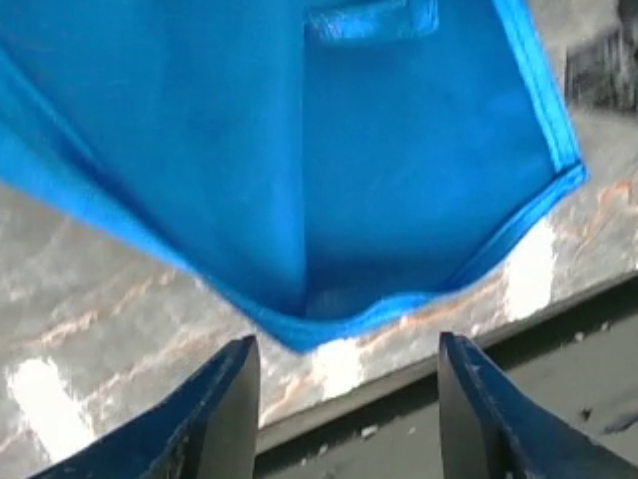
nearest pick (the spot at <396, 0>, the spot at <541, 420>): the spot at <541, 420>
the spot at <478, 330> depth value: 10.7 inches
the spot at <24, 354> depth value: 8.1 inches
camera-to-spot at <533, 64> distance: 8.7 inches
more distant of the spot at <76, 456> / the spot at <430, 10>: the spot at <430, 10>
